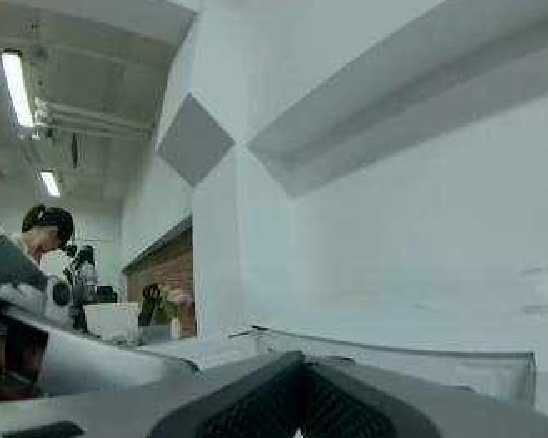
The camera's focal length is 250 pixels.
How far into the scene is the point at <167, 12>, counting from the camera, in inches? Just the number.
33.2
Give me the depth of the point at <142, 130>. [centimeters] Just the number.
261.2
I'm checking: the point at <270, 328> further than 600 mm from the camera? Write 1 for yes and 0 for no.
0
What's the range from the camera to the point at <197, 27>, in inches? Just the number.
30.3
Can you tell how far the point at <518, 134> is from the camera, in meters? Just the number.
0.298
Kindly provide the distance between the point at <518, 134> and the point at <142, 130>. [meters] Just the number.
3.097
